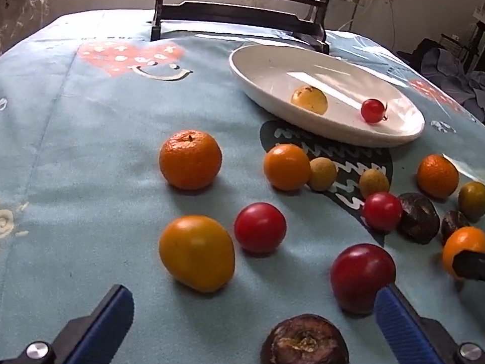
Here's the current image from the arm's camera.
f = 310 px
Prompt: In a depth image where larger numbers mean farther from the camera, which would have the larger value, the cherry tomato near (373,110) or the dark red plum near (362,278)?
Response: the cherry tomato

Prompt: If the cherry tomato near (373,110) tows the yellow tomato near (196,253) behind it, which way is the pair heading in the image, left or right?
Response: right

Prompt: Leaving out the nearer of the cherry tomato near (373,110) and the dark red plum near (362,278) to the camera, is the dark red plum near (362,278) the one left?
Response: no

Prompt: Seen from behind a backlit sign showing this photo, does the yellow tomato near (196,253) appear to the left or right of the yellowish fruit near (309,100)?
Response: right

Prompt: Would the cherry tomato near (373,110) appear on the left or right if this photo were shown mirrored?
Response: left

